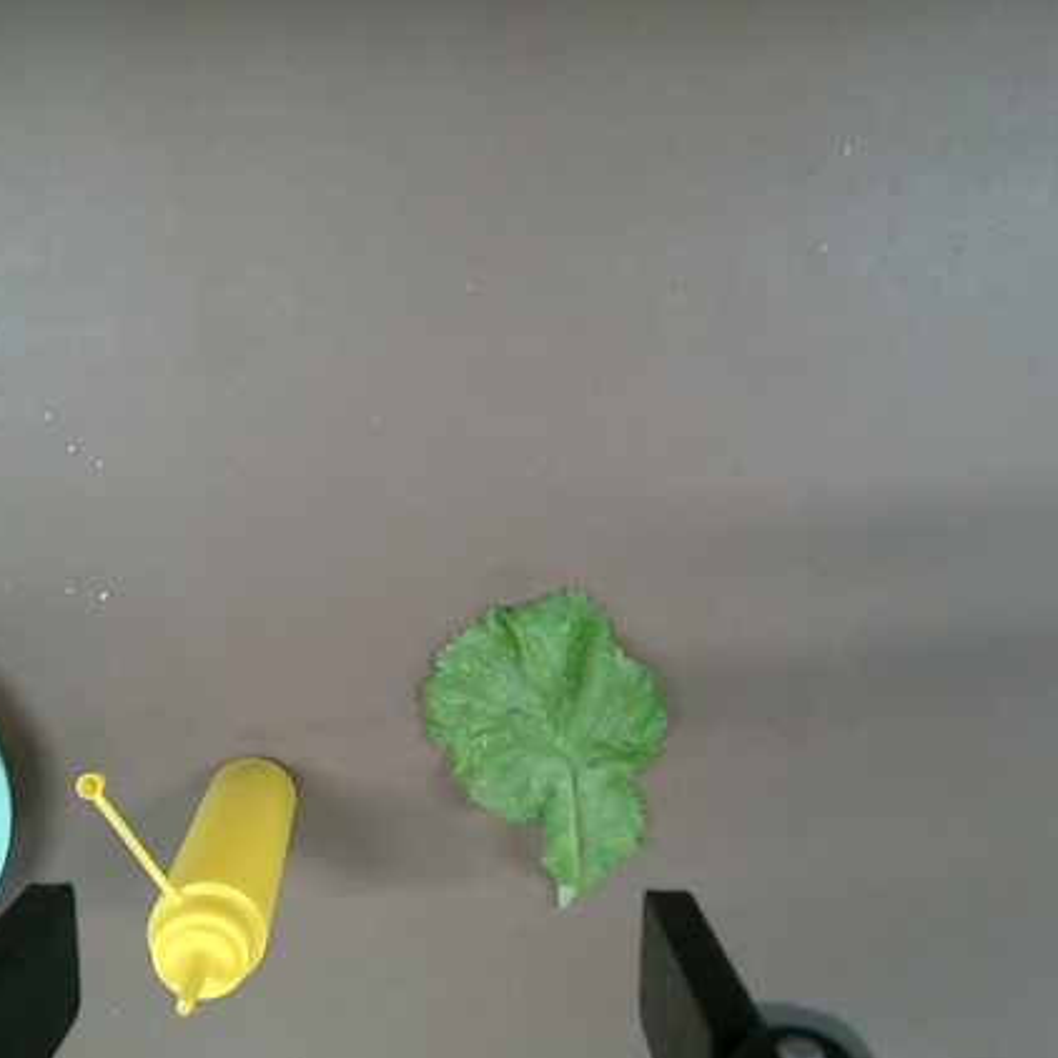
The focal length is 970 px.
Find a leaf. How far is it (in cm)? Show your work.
Location: (545, 718)
Opposite edges: (475, 624), (638, 837)
Span in pixels = √((638 - 475)² + (837 - 624)²) = 268 px
Real span ≈ 14.4 cm
Depth = focal length × real span / span in pixels = 970 × 14.4 / 268 = 52.1 cm
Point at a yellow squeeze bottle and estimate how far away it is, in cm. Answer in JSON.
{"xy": [216, 896], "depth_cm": 38.4}
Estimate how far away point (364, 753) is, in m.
0.518
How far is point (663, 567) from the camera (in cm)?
49.8
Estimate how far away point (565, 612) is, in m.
0.496
